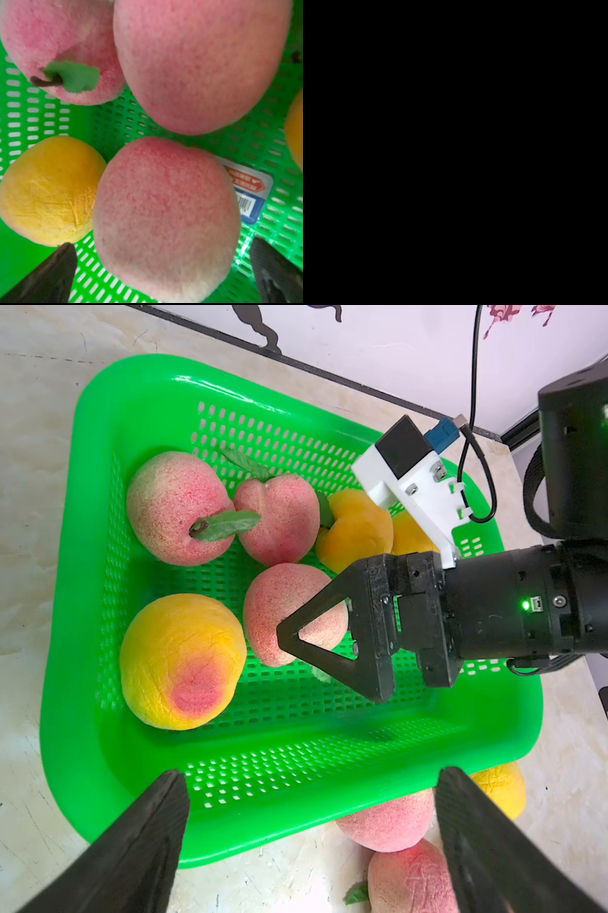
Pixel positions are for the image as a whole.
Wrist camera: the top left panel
does the pink peach @ column 162, row 205 exceed 7 inches in distance from the camera
(Y/N)
N
How far do you reckon the surface at column 135, row 74 is from the pink peach @ column 162, row 205? Spell it out.
Two inches
5.3 inches — is the surface at column 14, row 301 closer than that to the camera? (Y/N)
Y
Range to the surface at column 135, row 74? Spell it out.
Three inches
Compute the depth of the surface at column 220, row 299 in camera coordinates. Spell it out.
Six inches
Give me the range from the camera to the surface at column 233, row 178. Spell it out.
Five inches
How much distance separates the camera from the surface at column 136, row 243? Spell it out.
Three inches
